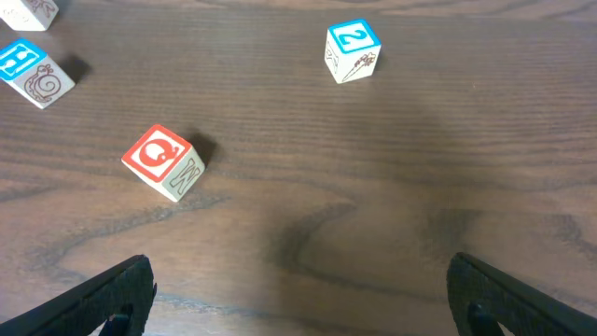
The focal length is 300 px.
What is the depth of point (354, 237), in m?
0.181
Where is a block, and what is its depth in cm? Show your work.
Pixel: (353, 45)
Edge pixels: (325, 57), (380, 42)
Size in pixels = √((380 − 325)² + (57 − 42)²) = 57 px
Real size ≈ 4.2 cm
Depth = focal length × real size ÷ size in pixels = 300 × 4.2 ÷ 57 = 22.1 cm
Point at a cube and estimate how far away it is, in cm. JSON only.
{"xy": [32, 73], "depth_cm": 20.4}
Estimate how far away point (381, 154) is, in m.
0.206
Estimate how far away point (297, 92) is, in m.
0.229
